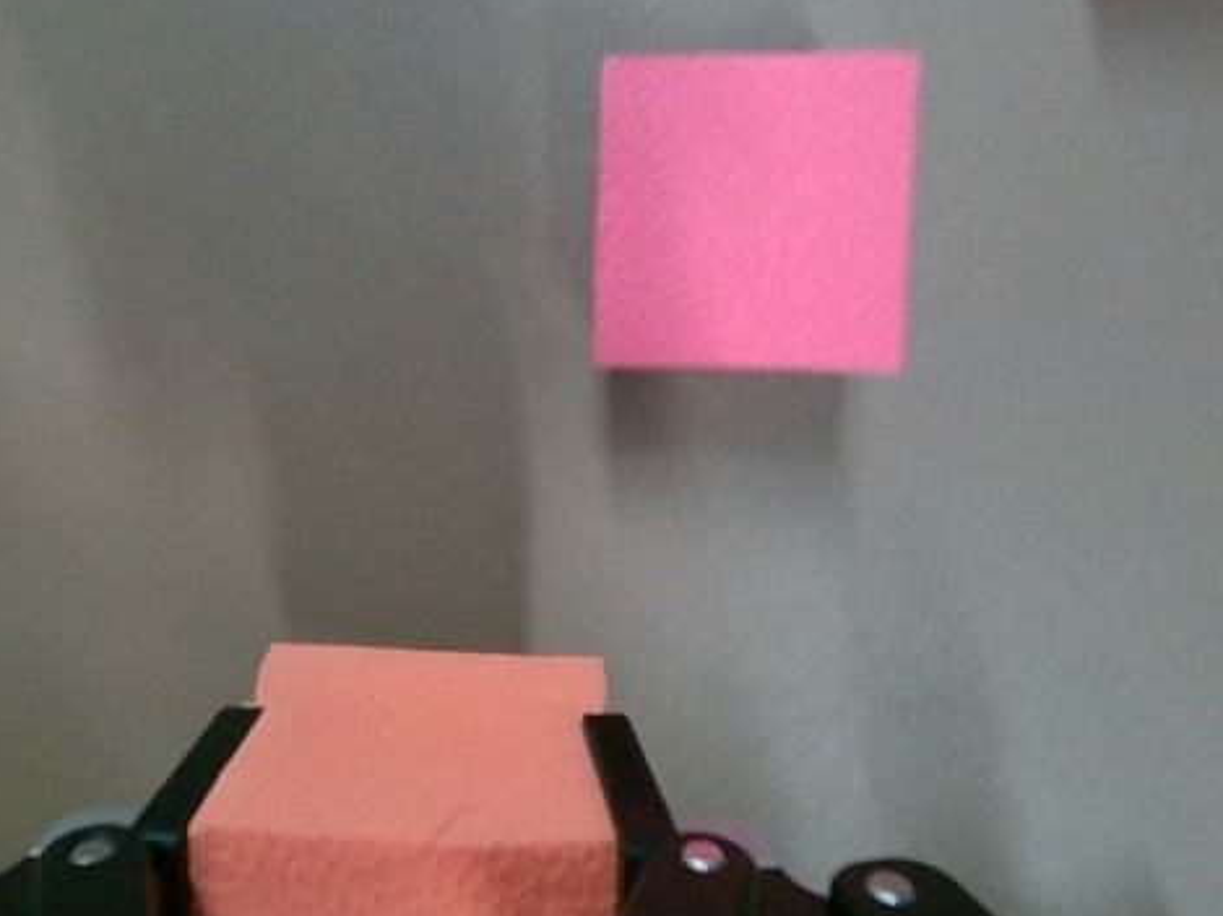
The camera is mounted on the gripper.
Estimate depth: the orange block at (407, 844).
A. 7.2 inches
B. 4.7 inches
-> B
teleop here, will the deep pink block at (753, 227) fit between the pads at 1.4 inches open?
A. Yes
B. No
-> B
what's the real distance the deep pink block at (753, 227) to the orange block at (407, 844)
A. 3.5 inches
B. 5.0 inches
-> B
